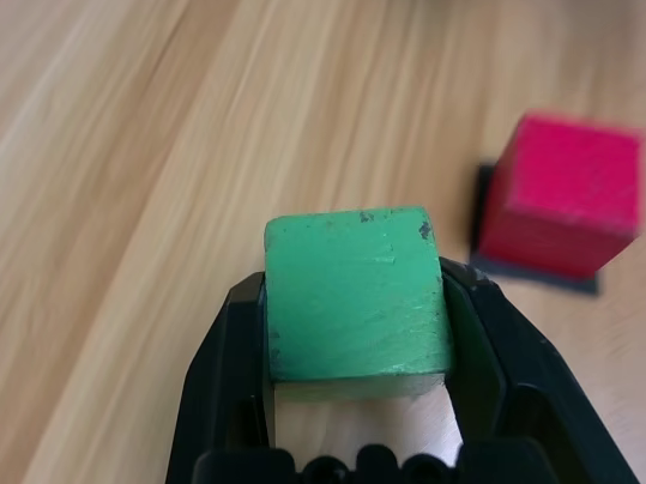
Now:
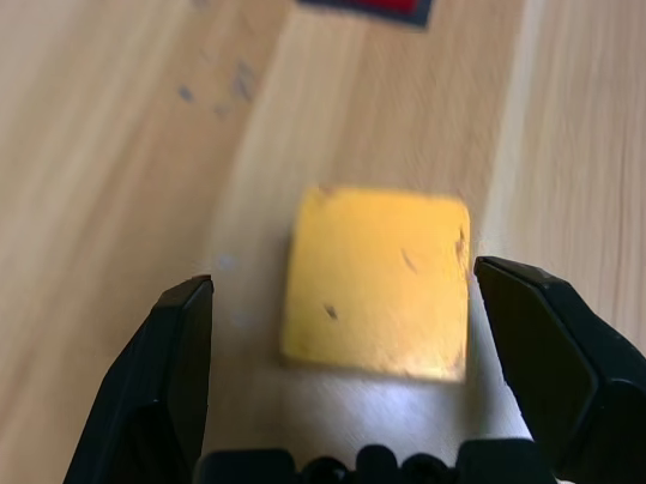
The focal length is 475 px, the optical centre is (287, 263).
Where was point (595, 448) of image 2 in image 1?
on the gripper
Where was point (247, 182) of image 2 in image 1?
hidden
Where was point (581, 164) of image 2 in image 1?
out of view
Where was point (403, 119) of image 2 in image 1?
hidden
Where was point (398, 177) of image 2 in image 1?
hidden
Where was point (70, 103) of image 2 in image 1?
hidden
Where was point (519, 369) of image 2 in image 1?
on the gripper
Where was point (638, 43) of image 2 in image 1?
out of view
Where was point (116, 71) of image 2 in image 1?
hidden
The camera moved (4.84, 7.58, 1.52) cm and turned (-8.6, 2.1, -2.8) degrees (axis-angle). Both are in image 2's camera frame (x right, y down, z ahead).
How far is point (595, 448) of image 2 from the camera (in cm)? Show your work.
In image 1: it moves with the camera, so can't triangulate
Estimated depth ≈ 7.7 cm
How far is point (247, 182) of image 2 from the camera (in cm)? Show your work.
In image 1: hidden, so can't triangulate
Estimated depth ≈ 15.4 cm
